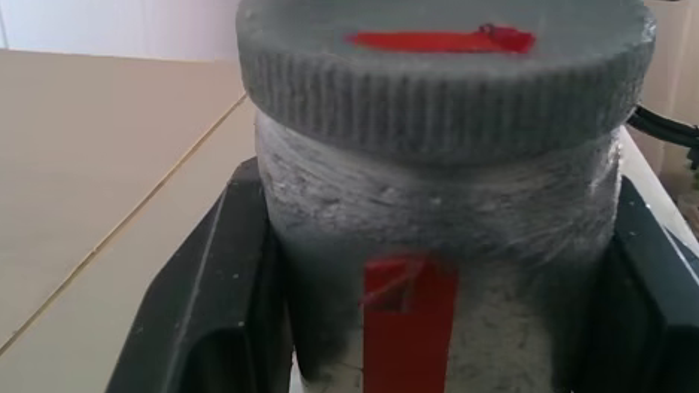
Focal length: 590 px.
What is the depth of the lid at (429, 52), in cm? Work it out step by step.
Real span: about 4.1 cm
Edges: (239, 40), (645, 67)
Apparent span = sqrt((645 - 239)^2 + (67 - 40)^2) = 407 px
Distance = focal length * real span / apparent span = 590 * 4.1 / 407 = 5.9 cm
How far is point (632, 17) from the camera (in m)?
0.063
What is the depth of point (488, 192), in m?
0.057
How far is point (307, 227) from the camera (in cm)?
6.4
